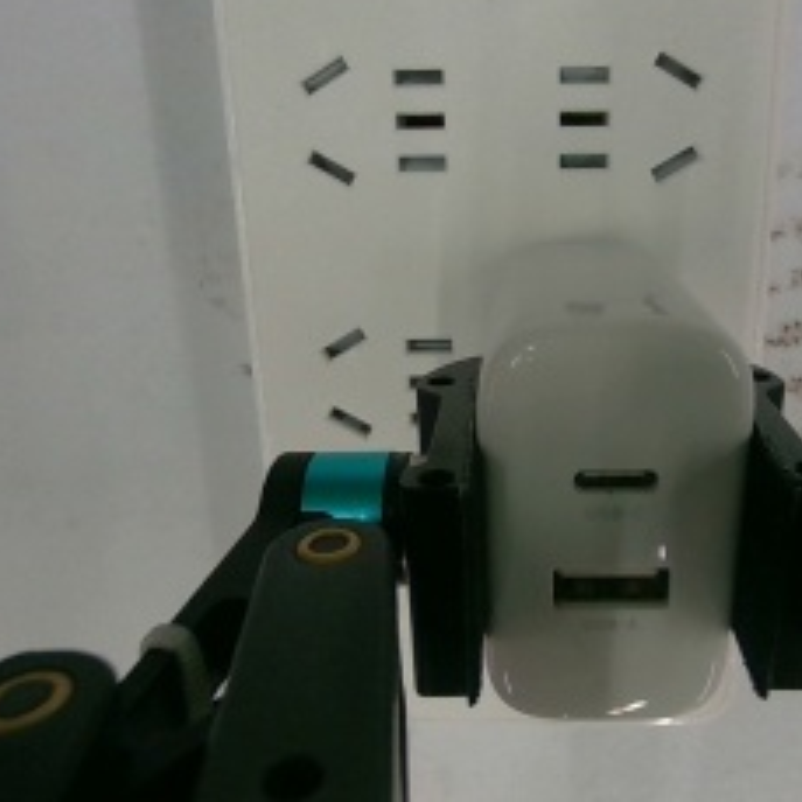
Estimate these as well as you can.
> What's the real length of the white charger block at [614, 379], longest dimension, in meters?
0.069 m
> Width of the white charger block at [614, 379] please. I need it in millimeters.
29 mm
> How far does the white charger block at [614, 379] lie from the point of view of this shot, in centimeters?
8.2 cm
